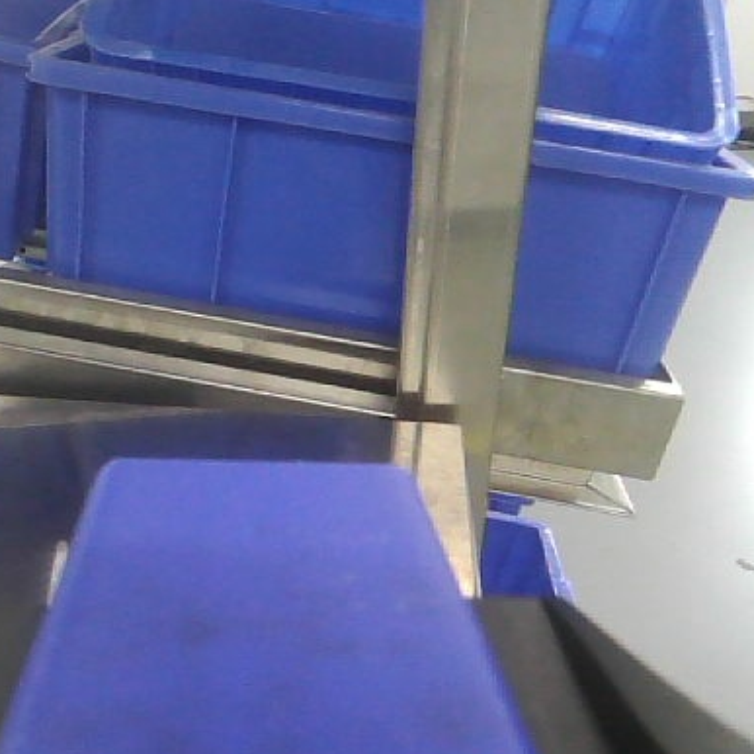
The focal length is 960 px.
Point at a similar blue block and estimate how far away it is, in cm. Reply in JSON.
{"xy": [264, 713], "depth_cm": 7.9}
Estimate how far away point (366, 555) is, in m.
0.10
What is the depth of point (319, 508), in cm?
10.9
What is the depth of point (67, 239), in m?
0.67
